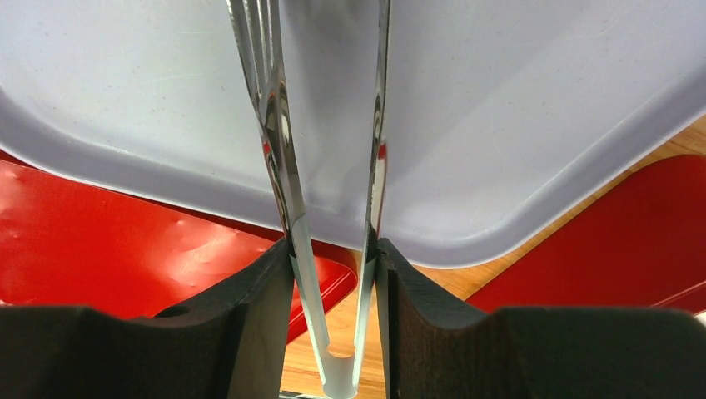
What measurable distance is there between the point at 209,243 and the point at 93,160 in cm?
6.6

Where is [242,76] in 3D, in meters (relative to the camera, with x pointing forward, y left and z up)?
(0.114, 0.034, 0.039)

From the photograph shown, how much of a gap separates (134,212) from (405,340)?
5.54 inches

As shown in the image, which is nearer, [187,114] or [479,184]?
[187,114]

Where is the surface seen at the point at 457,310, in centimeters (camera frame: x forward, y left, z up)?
(7.3, -2.2, -2.3)

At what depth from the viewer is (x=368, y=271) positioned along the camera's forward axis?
0.135 meters

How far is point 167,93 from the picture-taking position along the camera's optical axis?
0.118m

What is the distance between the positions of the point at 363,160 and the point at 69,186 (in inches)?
4.74

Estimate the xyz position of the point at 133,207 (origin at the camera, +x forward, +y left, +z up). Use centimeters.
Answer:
(15.6, 9.5, -0.4)

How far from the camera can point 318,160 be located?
143 millimetres

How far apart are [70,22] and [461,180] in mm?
144

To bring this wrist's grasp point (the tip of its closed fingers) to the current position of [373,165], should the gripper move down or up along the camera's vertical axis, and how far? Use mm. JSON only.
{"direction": "up", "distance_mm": 32}

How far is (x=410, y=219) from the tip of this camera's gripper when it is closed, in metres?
0.043

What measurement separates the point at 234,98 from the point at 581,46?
0.373ft

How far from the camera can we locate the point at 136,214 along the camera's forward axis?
160mm

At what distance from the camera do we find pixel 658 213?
0.151 metres

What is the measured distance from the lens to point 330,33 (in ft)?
0.347

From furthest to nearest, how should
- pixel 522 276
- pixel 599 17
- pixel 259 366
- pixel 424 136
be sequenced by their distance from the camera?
pixel 522 276, pixel 424 136, pixel 599 17, pixel 259 366

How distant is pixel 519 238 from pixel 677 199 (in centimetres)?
6.3

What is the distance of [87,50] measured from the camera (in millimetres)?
105

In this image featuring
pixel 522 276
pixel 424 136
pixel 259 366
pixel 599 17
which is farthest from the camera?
pixel 522 276

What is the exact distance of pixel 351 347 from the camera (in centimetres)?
29.9

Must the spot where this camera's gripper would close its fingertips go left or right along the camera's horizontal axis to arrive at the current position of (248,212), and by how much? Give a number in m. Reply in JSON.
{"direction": "left", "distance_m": 0.037}

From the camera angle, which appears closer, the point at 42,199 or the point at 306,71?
the point at 306,71

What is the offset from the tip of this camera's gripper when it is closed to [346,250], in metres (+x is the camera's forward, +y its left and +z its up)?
(0.043, -0.004, -0.009)

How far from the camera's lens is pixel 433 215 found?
171 mm

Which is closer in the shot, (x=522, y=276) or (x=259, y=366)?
(x=259, y=366)
